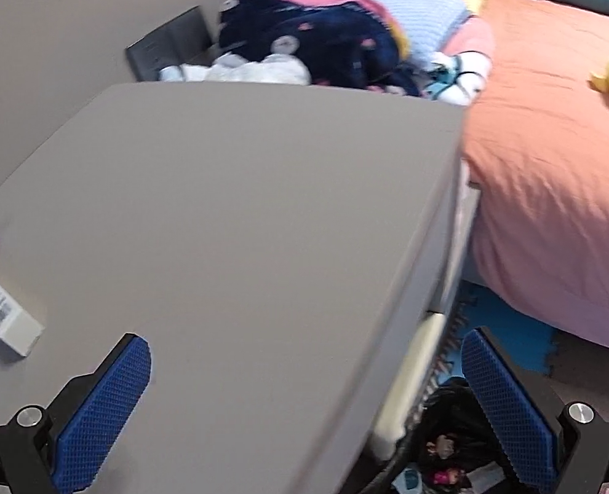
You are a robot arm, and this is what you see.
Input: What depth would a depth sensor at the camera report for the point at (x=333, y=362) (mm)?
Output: approx. 169 mm
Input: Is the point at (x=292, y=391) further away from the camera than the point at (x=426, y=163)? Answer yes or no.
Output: no
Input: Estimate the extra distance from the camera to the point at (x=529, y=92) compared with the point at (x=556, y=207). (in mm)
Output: approx. 132 mm
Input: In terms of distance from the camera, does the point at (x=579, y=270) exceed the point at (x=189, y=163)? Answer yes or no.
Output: yes
